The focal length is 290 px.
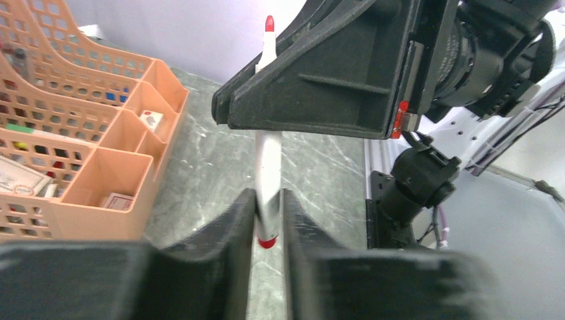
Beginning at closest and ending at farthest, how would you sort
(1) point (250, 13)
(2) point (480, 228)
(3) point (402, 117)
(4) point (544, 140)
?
(3) point (402, 117)
(2) point (480, 228)
(1) point (250, 13)
(4) point (544, 140)

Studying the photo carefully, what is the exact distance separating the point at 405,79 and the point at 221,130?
0.449m

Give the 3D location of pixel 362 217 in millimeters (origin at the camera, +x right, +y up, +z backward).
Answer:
(138, -94, -491)

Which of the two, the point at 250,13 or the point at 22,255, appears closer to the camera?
the point at 22,255

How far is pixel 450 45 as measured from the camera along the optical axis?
0.158 m

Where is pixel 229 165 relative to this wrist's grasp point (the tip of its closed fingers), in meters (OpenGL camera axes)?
(-0.083, 0.011, -0.341)

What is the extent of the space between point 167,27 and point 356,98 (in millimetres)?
683

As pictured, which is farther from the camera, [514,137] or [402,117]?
[514,137]

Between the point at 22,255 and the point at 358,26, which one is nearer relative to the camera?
the point at 22,255

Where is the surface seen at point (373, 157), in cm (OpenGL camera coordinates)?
(20.2, 0.9, -63.3)

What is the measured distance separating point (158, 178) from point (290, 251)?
368 mm

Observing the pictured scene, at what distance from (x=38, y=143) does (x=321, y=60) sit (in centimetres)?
34.4

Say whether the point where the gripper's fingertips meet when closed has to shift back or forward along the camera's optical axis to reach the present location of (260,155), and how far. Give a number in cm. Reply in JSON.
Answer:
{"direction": "back", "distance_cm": 2.2}

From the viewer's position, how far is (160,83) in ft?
1.713

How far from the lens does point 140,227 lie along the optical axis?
341mm

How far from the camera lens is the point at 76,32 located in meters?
0.460

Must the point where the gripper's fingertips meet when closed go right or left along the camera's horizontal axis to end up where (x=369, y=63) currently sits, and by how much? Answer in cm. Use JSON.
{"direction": "right", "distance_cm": 4.9}

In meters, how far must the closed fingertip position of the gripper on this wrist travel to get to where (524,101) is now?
0.229

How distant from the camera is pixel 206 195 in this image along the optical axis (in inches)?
16.91

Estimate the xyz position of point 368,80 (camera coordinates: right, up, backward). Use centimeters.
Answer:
(4.3, 4.1, -14.3)

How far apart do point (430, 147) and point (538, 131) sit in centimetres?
67.3

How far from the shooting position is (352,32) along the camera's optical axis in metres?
0.131

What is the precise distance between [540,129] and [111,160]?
107.2cm

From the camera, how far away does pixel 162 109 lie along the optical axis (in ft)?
1.549

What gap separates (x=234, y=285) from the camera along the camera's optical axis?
7.5cm

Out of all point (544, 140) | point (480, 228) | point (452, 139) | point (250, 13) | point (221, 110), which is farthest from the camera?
point (544, 140)

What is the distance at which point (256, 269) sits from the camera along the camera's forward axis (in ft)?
1.205
